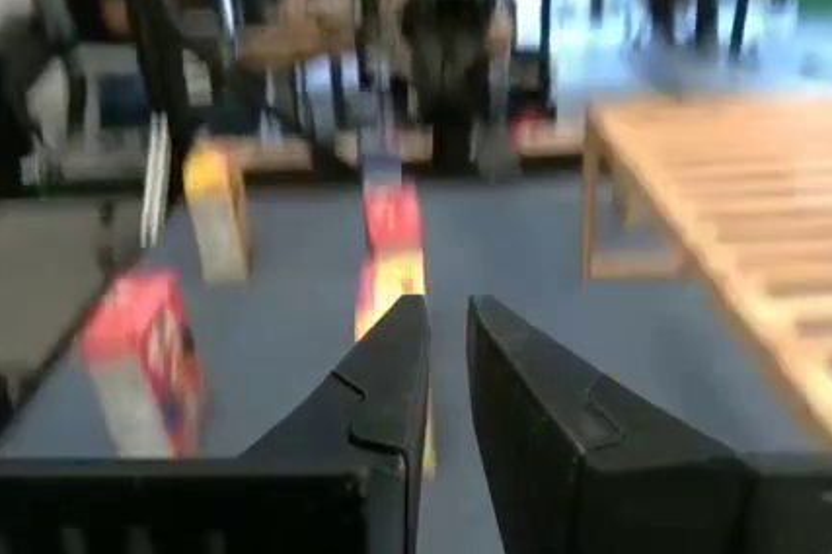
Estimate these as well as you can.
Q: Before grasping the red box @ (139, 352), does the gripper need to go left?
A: yes
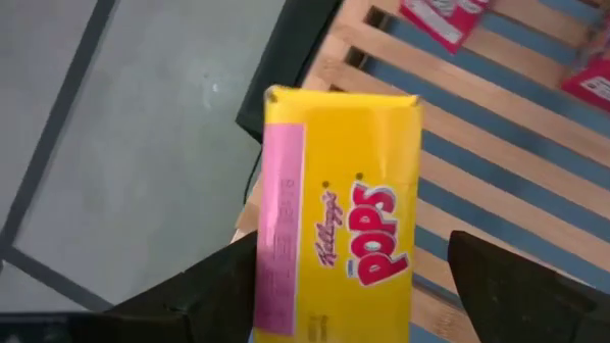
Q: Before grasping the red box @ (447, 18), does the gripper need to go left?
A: no
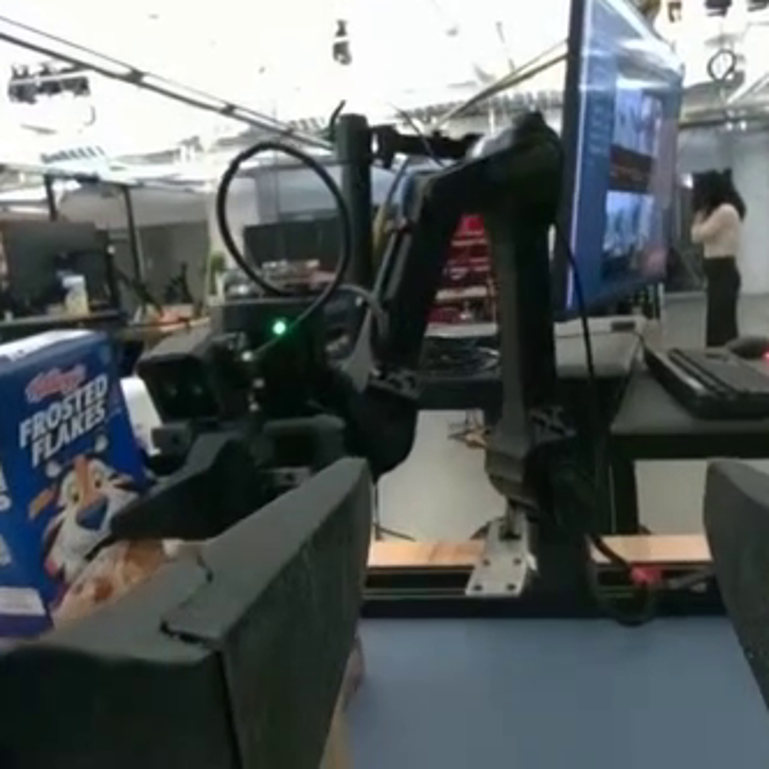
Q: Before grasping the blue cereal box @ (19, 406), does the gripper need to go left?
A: yes
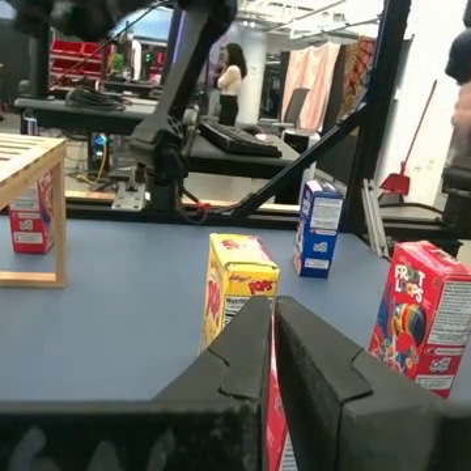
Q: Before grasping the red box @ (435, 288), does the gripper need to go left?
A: no
